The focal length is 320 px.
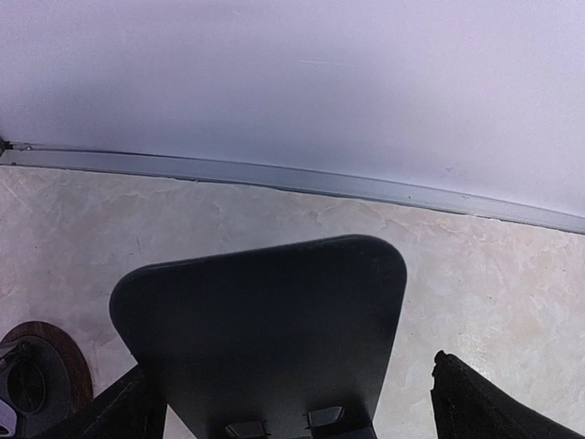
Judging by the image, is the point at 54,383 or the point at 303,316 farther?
the point at 54,383

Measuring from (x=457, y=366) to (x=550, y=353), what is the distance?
187 millimetres

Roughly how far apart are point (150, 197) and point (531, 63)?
28.0 centimetres

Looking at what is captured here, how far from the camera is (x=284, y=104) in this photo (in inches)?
8.26

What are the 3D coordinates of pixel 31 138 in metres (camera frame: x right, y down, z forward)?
(-0.276, -0.086, 0.255)

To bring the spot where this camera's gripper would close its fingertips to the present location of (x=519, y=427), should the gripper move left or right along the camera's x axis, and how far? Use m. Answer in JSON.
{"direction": "right", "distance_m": 0.049}

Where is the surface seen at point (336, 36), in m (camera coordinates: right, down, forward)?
(0.024, -0.104, 0.161)

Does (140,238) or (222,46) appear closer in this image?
(222,46)

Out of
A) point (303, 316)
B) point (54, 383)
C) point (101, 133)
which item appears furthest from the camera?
point (101, 133)

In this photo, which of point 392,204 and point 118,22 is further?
point 392,204

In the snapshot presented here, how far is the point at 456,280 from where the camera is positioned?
8.11 inches

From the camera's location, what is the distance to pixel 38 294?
180mm

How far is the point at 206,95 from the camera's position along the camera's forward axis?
0.208 metres

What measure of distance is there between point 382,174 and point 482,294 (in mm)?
125

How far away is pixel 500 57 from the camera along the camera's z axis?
150mm

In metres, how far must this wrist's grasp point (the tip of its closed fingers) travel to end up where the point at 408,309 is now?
0.124

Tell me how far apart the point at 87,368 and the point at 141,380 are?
12.5cm

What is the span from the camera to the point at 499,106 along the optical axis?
182 mm

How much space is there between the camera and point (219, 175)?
253 mm

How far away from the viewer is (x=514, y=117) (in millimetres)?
186

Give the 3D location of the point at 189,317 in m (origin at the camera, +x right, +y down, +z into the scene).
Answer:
(-0.022, 0.021, 0.064)

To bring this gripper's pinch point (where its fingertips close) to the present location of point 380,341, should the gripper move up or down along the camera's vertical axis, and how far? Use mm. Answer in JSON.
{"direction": "up", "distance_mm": 20}

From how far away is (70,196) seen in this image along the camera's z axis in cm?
22.3

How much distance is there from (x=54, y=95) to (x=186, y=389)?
0.859ft

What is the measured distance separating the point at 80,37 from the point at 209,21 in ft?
0.319

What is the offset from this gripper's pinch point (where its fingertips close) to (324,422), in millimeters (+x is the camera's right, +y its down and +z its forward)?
(10, 22, 7)

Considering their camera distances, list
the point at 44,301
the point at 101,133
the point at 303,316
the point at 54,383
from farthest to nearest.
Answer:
the point at 101,133 > the point at 44,301 > the point at 54,383 > the point at 303,316
